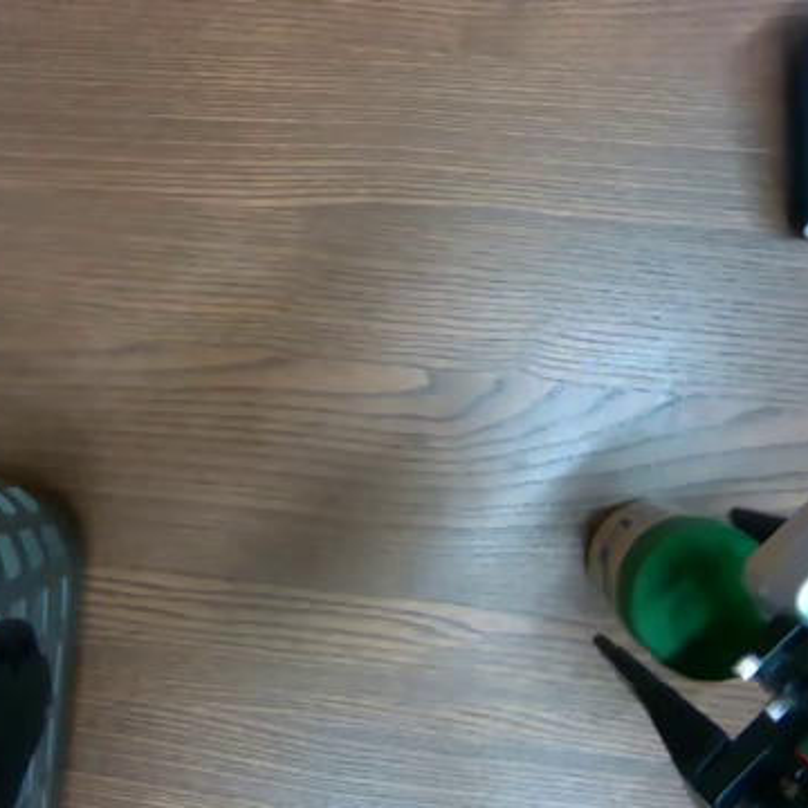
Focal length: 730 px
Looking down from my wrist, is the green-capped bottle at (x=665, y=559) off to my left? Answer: No.
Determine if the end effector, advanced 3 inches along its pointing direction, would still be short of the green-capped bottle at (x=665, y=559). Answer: Yes.
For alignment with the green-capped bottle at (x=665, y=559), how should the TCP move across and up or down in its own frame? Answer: 4.2 inches to the right, 4.5 inches down.
